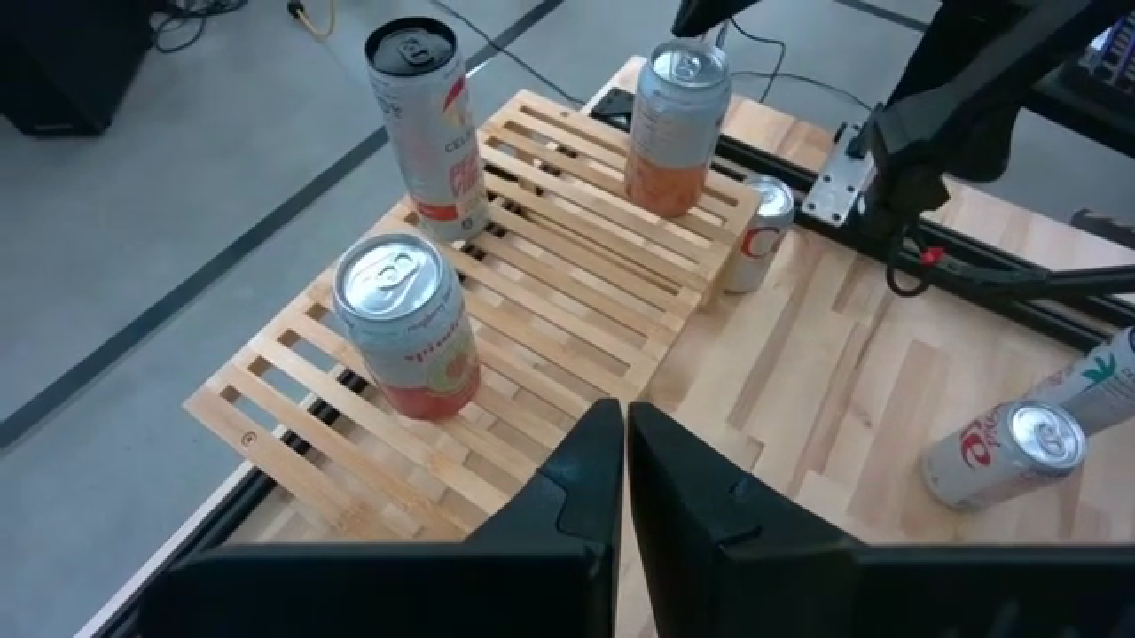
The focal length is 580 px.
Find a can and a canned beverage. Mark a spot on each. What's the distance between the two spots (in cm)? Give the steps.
Can: at (1018, 449), depth ≈ 42.3 cm
Canned beverage: at (415, 61), depth ≈ 32.8 cm
Difference in the image plane ≈ 48.8 cm
Depth difference = 42.3 − 32.8 = 9.5 cm
Straight-line distance = √(difference in the image plane² + depth difference²) = √(48.8² + 9.5²) = 49.7 cm
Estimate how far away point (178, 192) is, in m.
1.83
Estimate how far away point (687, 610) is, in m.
0.07
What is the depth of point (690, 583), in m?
0.07
